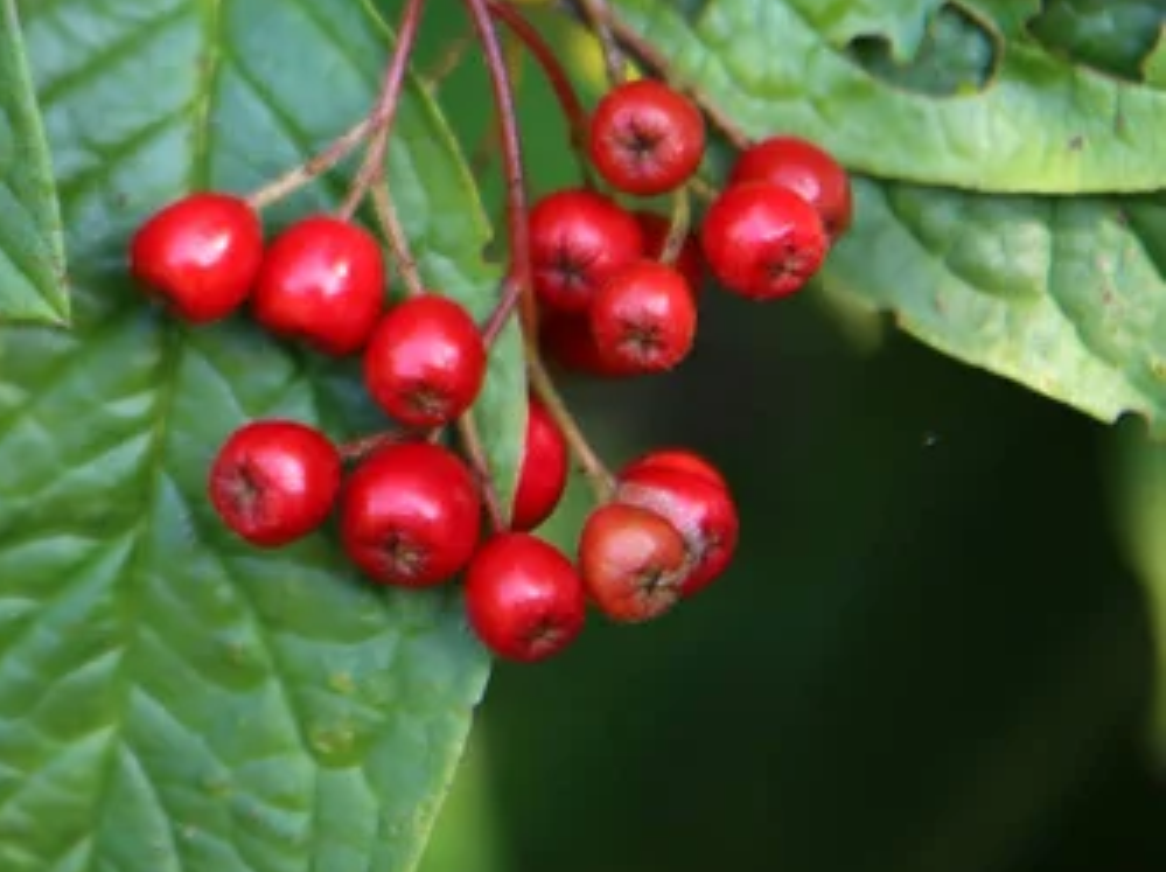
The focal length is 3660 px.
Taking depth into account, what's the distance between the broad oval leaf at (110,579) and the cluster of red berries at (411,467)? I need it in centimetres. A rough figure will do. about 2cm
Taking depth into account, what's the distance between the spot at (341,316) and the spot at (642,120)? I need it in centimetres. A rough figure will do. about 2cm
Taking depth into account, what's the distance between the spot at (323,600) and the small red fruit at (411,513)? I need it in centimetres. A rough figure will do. about 1cm
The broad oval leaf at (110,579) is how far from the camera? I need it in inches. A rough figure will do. about 8in
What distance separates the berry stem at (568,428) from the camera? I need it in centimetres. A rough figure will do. about 21cm
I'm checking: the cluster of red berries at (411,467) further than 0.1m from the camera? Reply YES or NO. YES
